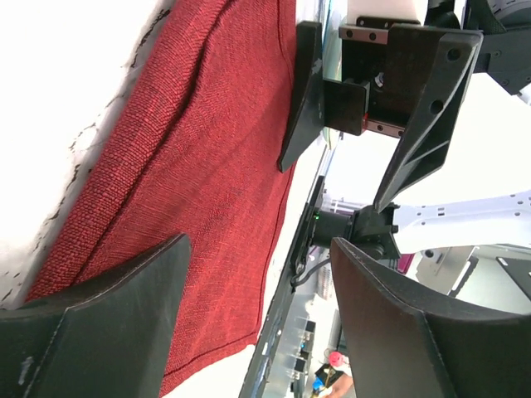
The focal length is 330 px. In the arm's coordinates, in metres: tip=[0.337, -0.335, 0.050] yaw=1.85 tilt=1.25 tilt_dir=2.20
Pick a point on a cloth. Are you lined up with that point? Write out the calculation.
Cloth: pixel (187, 165)
Spot straight below the gripper: (190, 229)
Offset right in the image ~ 0.001 m
Offset up in the image ~ 0.035 m
Image right, in the arm's axes = (cos(yaw), sin(yaw)) = (cos(1.85), sin(1.85)) = (-0.276, 0.961)
Image up, in the arm's axes = (-sin(yaw), cos(yaw)) = (-0.961, -0.276)
Move = offset right * image right + offset up * image up = 0.001 * (-0.276, 0.961) + 0.035 * (-0.961, -0.276) = (-0.034, -0.009) m
Target = tip + move = (0.337, -0.335) + (-0.034, -0.009) = (0.303, -0.344) m
Distance to move = sqrt((-0.034)**2 + (-0.009)**2) = 0.035 m
Lined up (within 0.02 m)? 0.035 >= 0.02, so no
